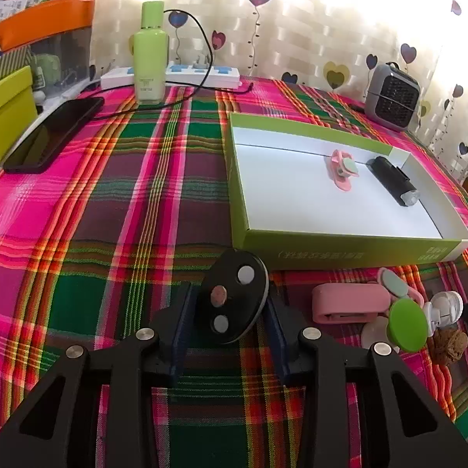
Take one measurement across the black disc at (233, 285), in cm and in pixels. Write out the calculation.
Actual span: about 4.6 cm
Edges: (220, 345), (242, 250)
Span in pixels = sqrt((242 - 220)^2 + (345 - 250)^2) = 98 px
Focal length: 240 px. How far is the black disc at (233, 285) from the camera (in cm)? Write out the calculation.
Depth = focal length * actual span / span in pixels = 240 * 4.6 / 98 = 11.3 cm
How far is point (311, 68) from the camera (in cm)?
46.5
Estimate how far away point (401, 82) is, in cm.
30.7
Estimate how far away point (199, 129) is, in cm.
24.4
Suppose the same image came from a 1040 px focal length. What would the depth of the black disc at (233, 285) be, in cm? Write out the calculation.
Depth = focal length * actual span / span in pixels = 1040 * 4.6 / 98 = 48.8 cm
